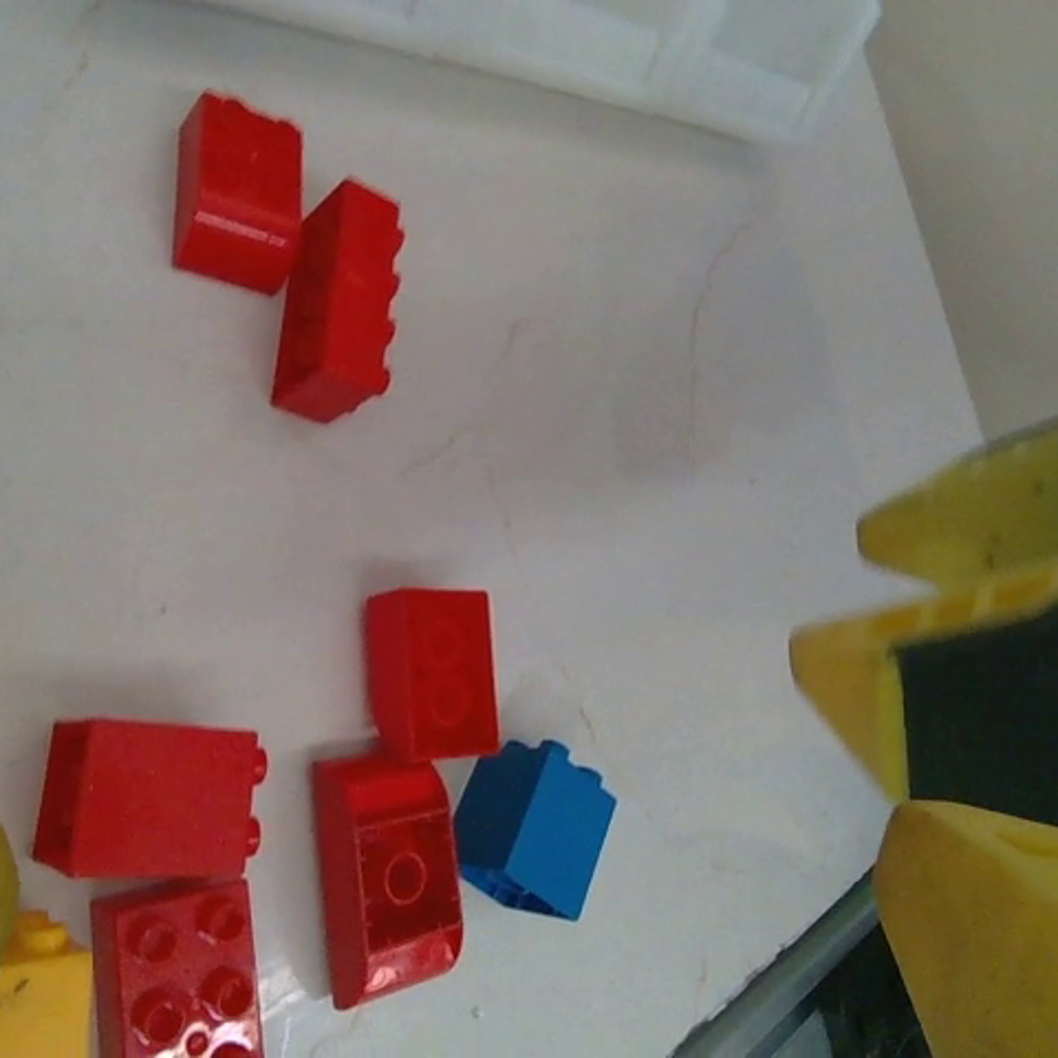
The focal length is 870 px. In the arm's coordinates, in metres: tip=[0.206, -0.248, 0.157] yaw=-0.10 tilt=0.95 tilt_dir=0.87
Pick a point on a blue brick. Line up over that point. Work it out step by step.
Blue brick: pixel (532, 816)
Where the gripper would land: (113, 822)
Gap right in the picture ≈ 0.117 m
Gap up in the picture ≈ -0.002 m
Picture right, in the arm's axes = (cos(yaw), sin(yaw)) = (cos(-0.10), sin(-0.10)) = (0.995, -0.100)
Picture up, in the arm's axes = (-sin(yaw), cos(yaw)) = (0.100, 0.995)
Move = gap right · picture right + gap up · picture up = 0.117 · (0.995, -0.100) + (-0.002) · (0.100, 0.995) = (0.116, -0.014) m
Target = tip + move = (0.206, -0.248) + (0.116, -0.014) = (0.322, -0.262) m
Length of the move = √(0.116² + (-0.014)²) = 0.117 m
Lined up to begin with (within 0.02 m)? 0.117 ≥ 0.02, so no
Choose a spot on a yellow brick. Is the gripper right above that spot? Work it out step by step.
Yellow brick: pixel (38, 1003)
Where the gripper would land: (113, 822)
Gap right in the picture ≈ -0.011 m
Gap up in the picture ≈ -0.032 m
Picture right, in the arm's axes = (cos(yaw), sin(yaw)) = (cos(-0.10), sin(-0.10)) = (0.995, -0.100)
Picture up, in the arm's axes = (-sin(yaw), cos(yaw)) = (0.100, 0.995)
Move = gap right · picture right + gap up · picture up = -0.011 · (0.995, -0.100) + (-0.032) · (0.100, 0.995) = (-0.014, -0.031) m
Target = tip + move = (0.206, -0.248) + (-0.014, -0.031) = (0.192, -0.279) m
Length of the move = √((-0.014)² + (-0.031)²) = 0.034 m
Lined up (within 0.02 m)? 0.034 ≥ 0.02, so no
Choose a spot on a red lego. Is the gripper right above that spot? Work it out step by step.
Red lego: pixel (239, 155)
Where the gripper would land: (113, 822)
Gap right in the picture ≈ 0.019 m
Gap up in the picture ≈ 0.177 m
Picture right, in the arm's axes = (cos(yaw), sin(yaw)) = (cos(-0.10), sin(-0.10)) = (0.995, -0.100)
Picture up, in the arm's axes = (-sin(yaw), cos(yaw)) = (0.100, 0.995)
Move = gap right · picture right + gap up · picture up = 0.019 · (0.995, -0.100) + 0.177 · (0.100, 0.995) = (0.037, 0.174) m
Target = tip + move = (0.206, -0.248) + (0.037, 0.174) = (0.243, -0.074) m
Length of the move = √(0.037² + 0.174²) = 0.178 m
Lined up (within 0.02 m)? 0.178 ≥ 0.02, so no
